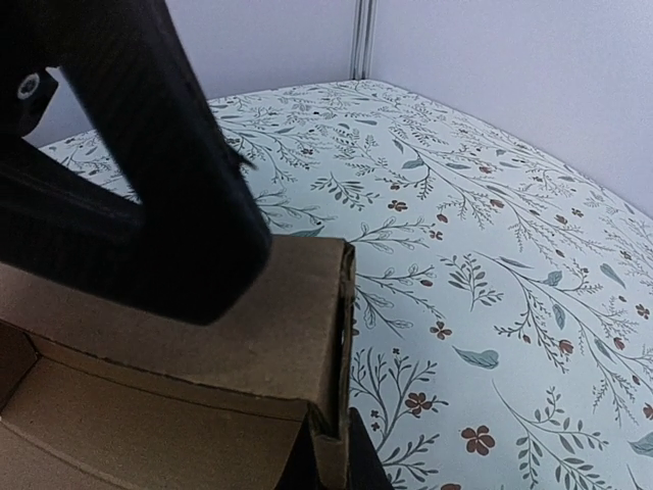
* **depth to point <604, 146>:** 36.5 cm.
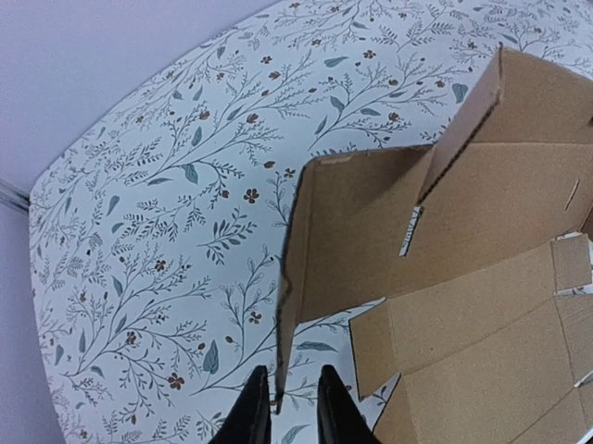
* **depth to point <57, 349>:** 32.5 cm.
